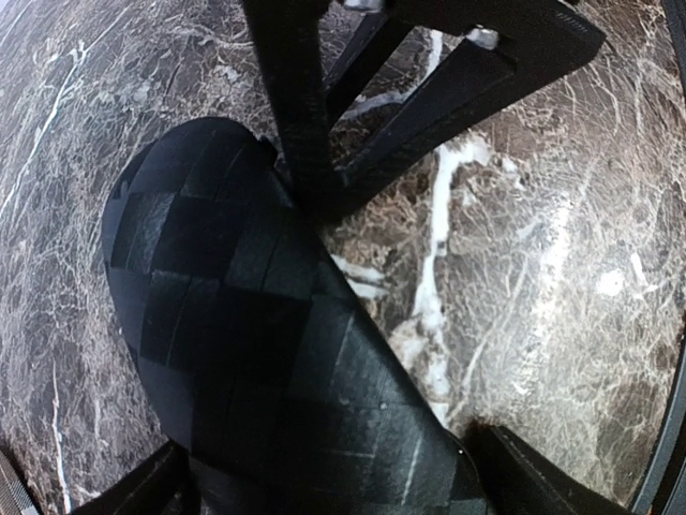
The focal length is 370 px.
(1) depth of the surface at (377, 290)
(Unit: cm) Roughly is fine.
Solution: approximately 11 centimetres
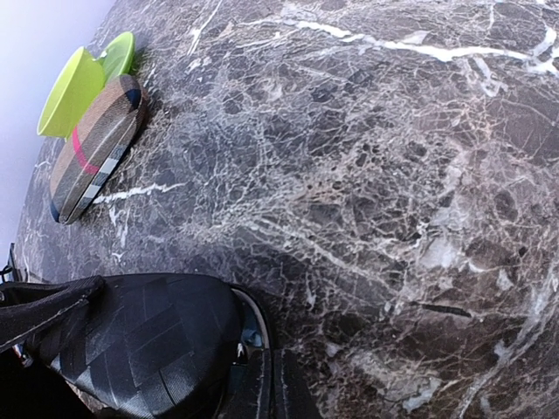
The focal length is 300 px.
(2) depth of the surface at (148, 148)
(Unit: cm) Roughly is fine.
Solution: approximately 20 centimetres
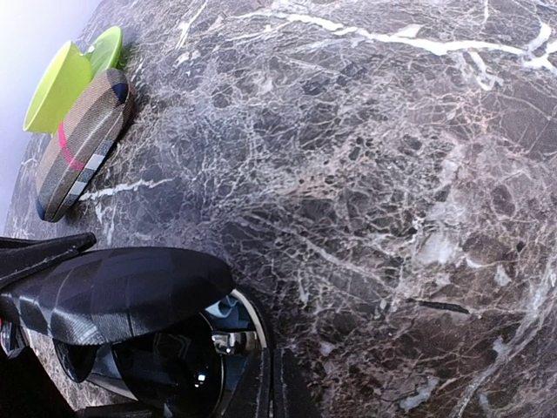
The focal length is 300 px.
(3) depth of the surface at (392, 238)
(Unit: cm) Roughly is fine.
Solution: approximately 10 centimetres
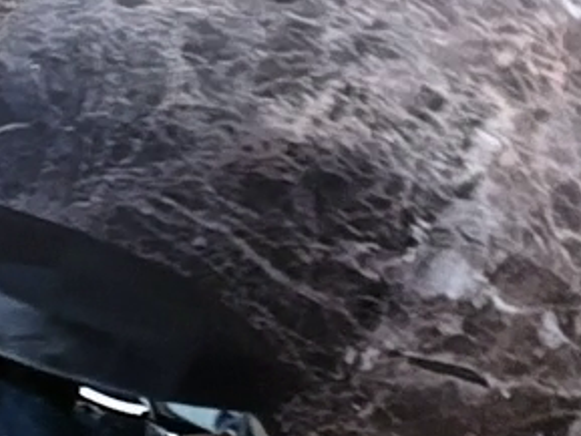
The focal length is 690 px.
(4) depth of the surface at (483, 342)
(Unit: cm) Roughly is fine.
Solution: approximately 13 centimetres
